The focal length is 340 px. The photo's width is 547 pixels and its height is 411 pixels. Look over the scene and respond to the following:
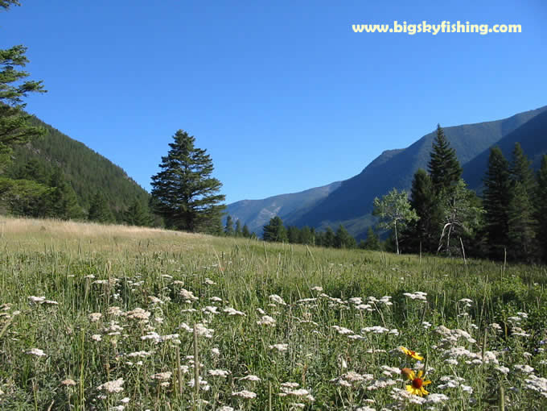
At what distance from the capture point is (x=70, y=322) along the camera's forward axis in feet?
9.09

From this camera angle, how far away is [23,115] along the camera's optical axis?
18.4 meters

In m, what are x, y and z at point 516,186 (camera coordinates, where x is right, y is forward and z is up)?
(23.94, 33.22, 1.87)

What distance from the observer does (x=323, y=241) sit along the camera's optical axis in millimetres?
74375

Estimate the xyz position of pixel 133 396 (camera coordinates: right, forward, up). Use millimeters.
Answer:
(-739, 1782, -1012)

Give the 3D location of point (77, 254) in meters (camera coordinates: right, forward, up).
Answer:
(-4.14, 7.11, -1.03)

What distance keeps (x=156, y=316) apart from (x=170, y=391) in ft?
3.08

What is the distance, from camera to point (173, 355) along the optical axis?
2.13 metres

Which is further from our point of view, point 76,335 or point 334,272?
point 334,272

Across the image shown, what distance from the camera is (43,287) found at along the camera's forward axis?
434 cm

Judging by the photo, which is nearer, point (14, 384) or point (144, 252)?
point (14, 384)

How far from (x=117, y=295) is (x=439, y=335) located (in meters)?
3.06

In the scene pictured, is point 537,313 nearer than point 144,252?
Yes

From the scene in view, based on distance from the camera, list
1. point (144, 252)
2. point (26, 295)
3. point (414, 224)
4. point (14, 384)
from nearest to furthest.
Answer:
point (14, 384)
point (26, 295)
point (144, 252)
point (414, 224)

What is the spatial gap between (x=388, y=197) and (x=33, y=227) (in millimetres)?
30835

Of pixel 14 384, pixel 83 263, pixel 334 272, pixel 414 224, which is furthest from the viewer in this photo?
pixel 414 224

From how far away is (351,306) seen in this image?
4066mm

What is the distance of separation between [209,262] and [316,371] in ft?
15.6

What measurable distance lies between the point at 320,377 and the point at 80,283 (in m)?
3.80

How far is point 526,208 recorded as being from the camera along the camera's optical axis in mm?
31703

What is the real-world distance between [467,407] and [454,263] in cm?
1061

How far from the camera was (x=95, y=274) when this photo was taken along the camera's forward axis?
16.3 feet

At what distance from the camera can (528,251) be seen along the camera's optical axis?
3212 cm
